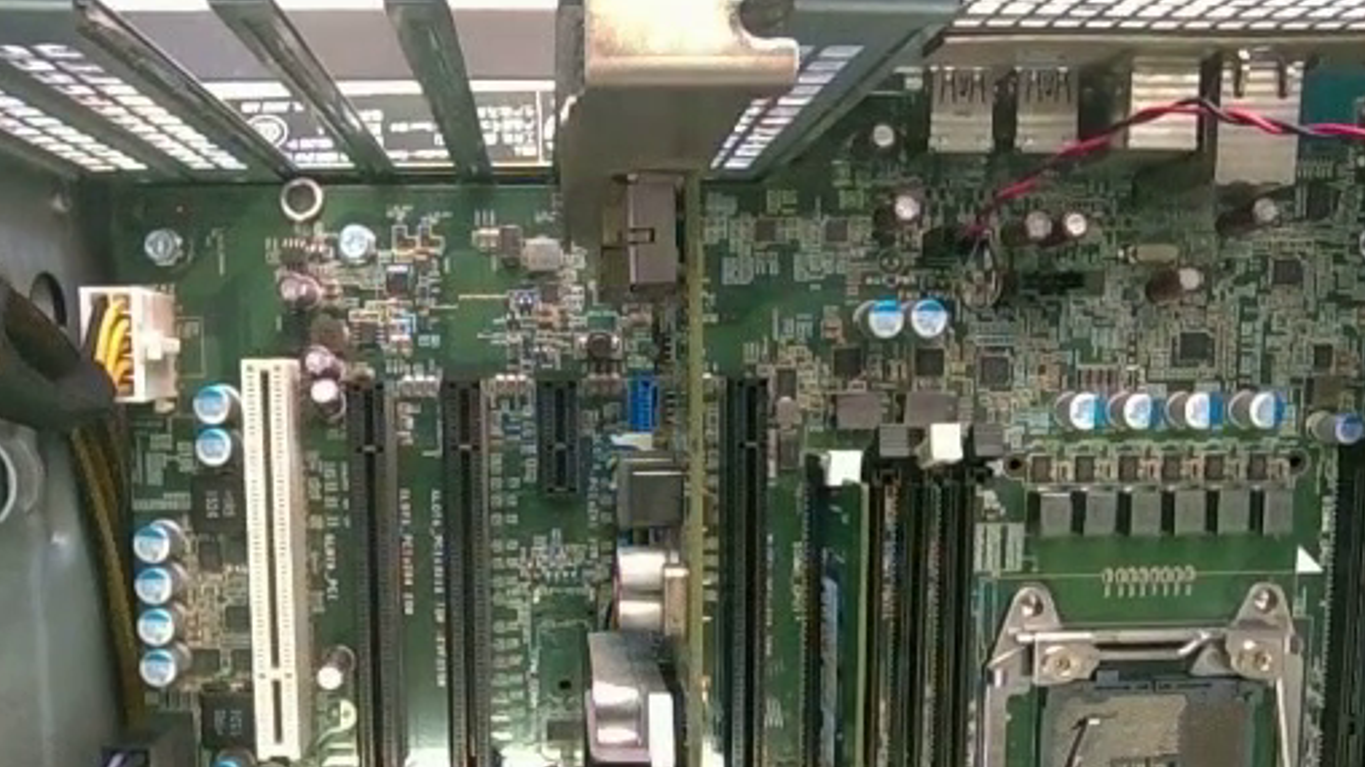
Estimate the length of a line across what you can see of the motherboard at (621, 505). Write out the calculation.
Physical size ~ 27.4 cm
Endpoints: (136, 479), (1333, 544)
Size in the image = sqrt((1333 - 136)**2 + (544 - 479)**2) = 1199 px
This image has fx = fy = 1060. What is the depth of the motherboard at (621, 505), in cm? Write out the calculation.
Depth = focal length * physical size / size in the image = 1060 * 27.4 / 1199 = 24.2 cm
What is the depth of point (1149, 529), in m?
0.24
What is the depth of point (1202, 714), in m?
0.24
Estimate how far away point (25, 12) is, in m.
0.12
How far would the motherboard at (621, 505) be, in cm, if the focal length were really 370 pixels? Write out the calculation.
Depth = focal length * physical size / size in the image = 370 * 27.4 / 1199 = 8.5 cm
